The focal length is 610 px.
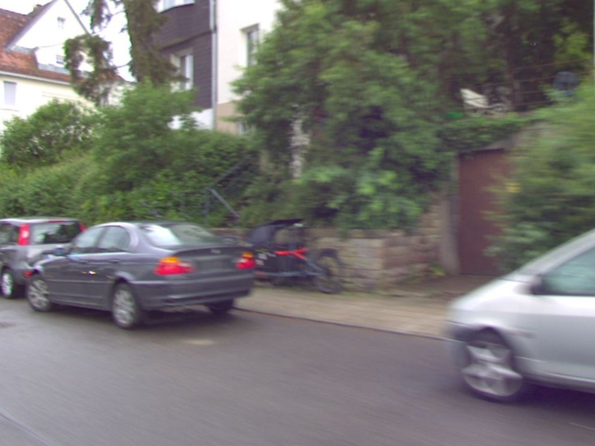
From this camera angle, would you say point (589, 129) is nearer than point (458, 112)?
Yes

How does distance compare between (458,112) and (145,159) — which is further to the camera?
(145,159)

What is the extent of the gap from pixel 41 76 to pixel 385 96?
3795 cm

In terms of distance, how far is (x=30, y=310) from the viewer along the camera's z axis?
1045 cm

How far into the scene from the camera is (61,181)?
19.4 meters

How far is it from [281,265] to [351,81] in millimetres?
3383

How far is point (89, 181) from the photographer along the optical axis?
16.6m

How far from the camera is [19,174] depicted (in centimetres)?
2443

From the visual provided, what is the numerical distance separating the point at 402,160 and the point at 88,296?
576 centimetres

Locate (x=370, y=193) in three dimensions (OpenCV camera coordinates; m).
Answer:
(1.33, -0.51, 10.81)

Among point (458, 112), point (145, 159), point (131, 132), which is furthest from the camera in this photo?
point (145, 159)

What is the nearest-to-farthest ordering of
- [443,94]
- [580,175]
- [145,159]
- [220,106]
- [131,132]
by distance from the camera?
1. [580,175]
2. [443,94]
3. [131,132]
4. [145,159]
5. [220,106]

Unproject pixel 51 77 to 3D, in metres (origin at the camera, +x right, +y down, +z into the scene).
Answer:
(-16.48, -9.59, 43.20)

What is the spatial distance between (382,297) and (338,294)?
85 cm

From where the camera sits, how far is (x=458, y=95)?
1553cm

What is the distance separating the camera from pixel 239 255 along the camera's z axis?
8.60 metres

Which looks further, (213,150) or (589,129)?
(213,150)

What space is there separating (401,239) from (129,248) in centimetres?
475

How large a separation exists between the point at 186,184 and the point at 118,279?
7.59m

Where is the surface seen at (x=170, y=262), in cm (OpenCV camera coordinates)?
(-161, 49, 807)

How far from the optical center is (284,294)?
34.2 ft

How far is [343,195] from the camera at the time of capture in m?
10.5

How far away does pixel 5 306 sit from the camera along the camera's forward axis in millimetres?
11191
